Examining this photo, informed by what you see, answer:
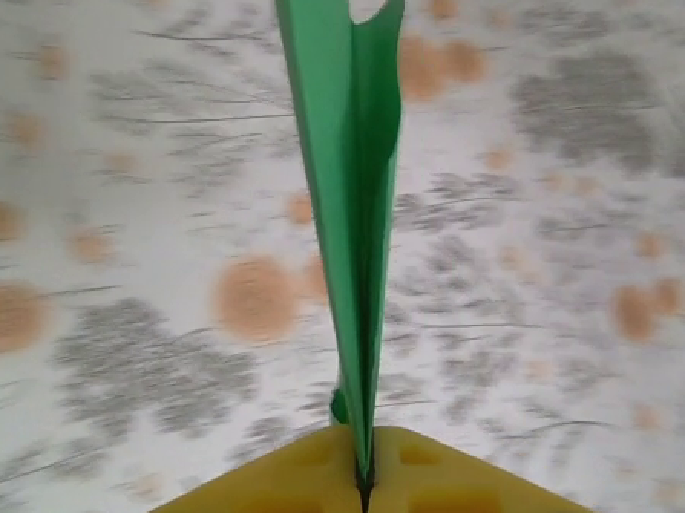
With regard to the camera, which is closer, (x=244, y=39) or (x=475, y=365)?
(x=244, y=39)

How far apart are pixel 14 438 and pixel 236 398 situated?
8.9cm

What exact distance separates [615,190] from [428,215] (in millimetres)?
164

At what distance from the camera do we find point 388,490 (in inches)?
2.80

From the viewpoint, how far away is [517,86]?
394 millimetres

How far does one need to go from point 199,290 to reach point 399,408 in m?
0.118

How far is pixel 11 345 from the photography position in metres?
0.241

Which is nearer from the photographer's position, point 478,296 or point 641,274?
point 478,296

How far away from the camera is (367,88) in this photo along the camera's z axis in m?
0.101

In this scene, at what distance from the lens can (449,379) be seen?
326mm

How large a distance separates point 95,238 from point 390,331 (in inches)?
5.94

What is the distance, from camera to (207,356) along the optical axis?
273mm

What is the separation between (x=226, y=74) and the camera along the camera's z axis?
30.4 cm

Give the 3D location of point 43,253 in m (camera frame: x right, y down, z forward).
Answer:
(-0.126, -0.001, 0.252)

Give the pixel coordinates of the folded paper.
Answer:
[345,144]

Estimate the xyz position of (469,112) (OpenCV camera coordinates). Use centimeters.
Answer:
(8.0, -9.1, 37.1)

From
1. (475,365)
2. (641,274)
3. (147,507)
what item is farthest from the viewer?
(641,274)

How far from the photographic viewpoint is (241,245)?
0.290m
